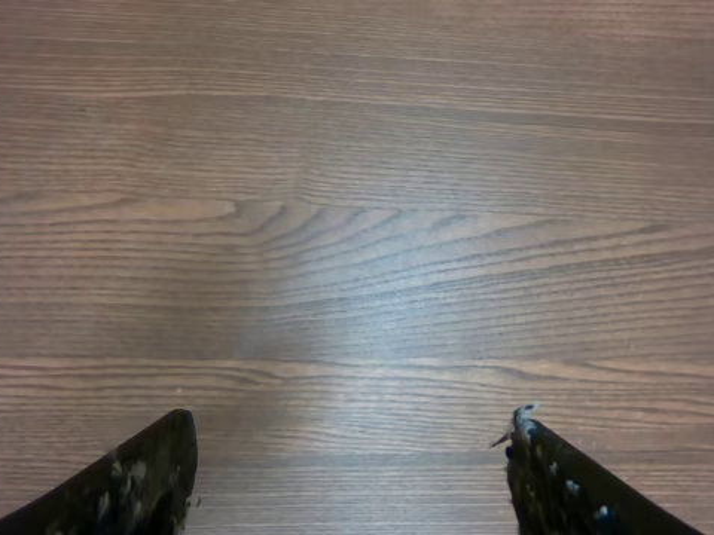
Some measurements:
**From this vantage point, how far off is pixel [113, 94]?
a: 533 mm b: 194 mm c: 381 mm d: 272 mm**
c

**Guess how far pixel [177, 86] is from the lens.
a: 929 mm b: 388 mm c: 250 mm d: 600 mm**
b

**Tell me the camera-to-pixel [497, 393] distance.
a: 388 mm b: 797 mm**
a

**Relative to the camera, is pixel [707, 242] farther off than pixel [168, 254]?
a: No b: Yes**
b

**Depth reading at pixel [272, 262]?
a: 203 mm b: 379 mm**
b

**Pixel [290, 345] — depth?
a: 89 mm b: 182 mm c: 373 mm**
c

